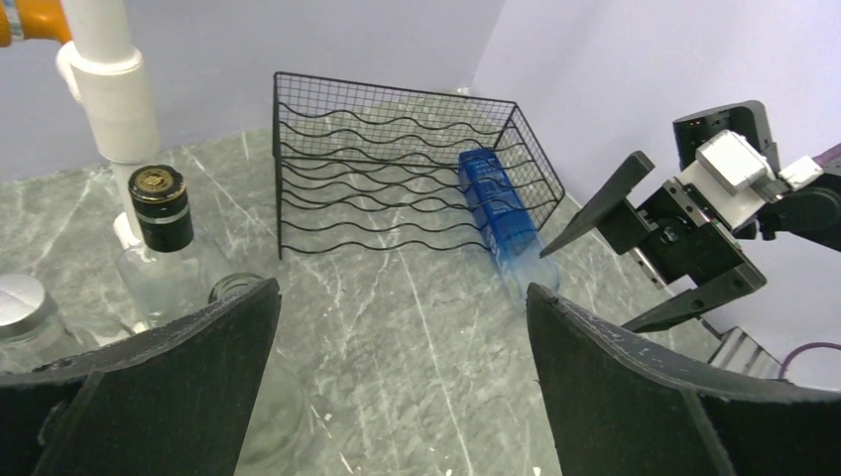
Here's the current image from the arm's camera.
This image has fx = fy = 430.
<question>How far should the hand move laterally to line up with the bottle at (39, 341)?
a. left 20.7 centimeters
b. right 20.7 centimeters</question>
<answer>a. left 20.7 centimeters</answer>
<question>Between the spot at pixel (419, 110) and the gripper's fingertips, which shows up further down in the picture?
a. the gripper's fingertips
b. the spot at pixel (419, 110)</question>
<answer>a. the gripper's fingertips</answer>
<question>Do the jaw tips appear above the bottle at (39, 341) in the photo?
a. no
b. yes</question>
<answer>b. yes</answer>
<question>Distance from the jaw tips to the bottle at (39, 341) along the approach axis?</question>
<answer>2.3 centimeters</answer>
